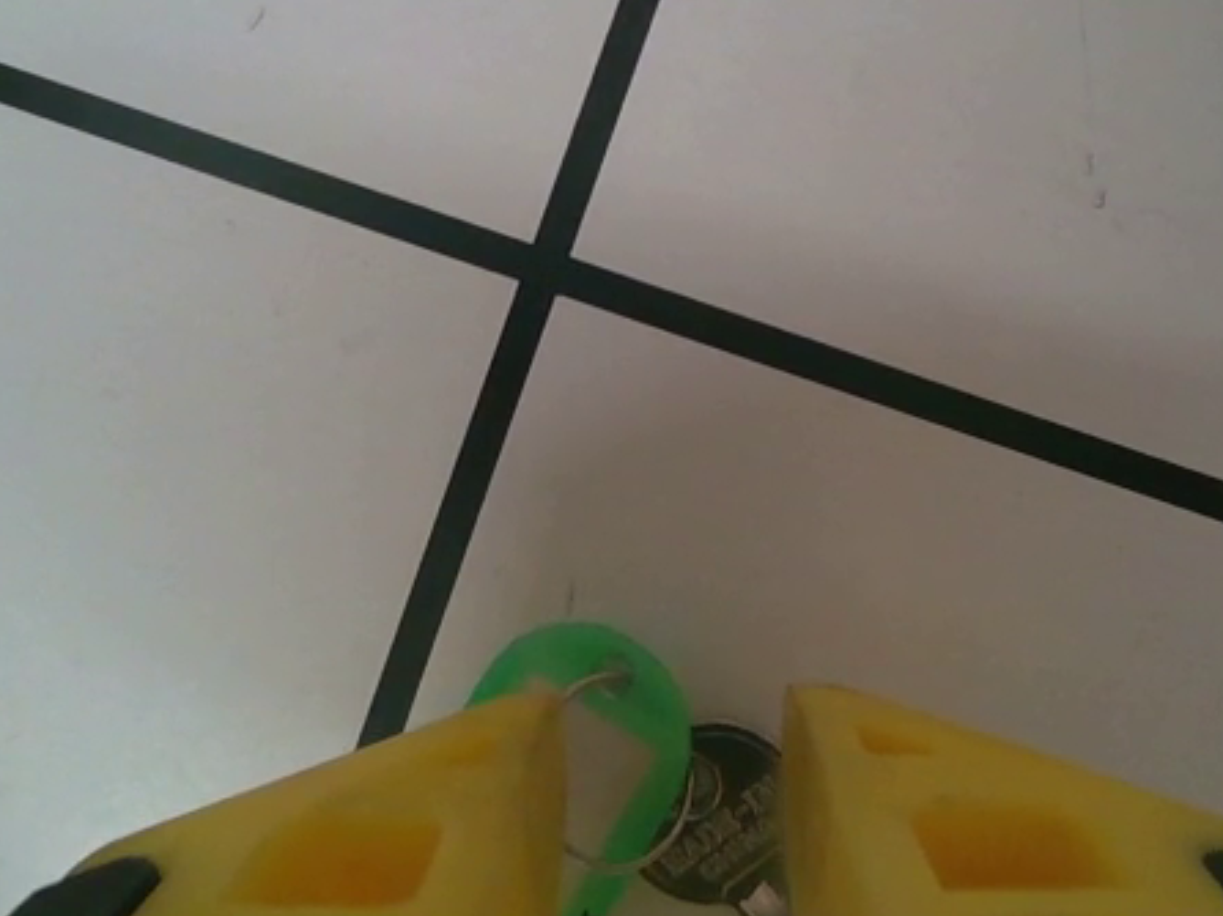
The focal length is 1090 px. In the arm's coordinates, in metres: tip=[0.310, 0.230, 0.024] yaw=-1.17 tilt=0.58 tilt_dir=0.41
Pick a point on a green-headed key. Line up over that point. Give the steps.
Green-headed key: pixel (590, 744)
Going straight down, the gripper lands at: (672, 717)
Error right in the image ≈ -0.008 m
Error up in the image ≈ -0.003 m
Image right, in the arm's axes = (cos(yaw), sin(yaw)) = (cos(-1.17), sin(-1.17)) = (0.390, -0.921)
Image up, in the arm's axes = (-sin(yaw), cos(yaw)) = (0.921, 0.390)
Move = error right × image right + error up × image up = -0.008 × (0.390, -0.921) + (-0.003) × (0.921, 0.390) = (-0.006, 0.006) m
Target = tip + move = (0.310, 0.230) + (-0.006, 0.006) = (0.304, 0.236) m
Distance to move = √((-0.006)² + 0.006²) = 0.008 m
Lined up before moving (within 0.02 m)? 0.008 < 0.02, so yes
